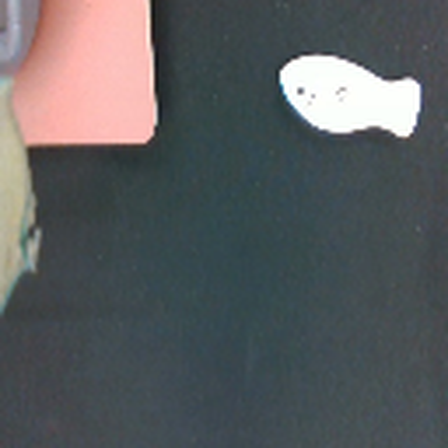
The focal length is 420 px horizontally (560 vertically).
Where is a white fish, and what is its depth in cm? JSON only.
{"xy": [351, 96], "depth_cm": 28.6}
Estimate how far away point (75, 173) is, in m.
0.30
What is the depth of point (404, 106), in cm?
29.2
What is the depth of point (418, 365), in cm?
36.4
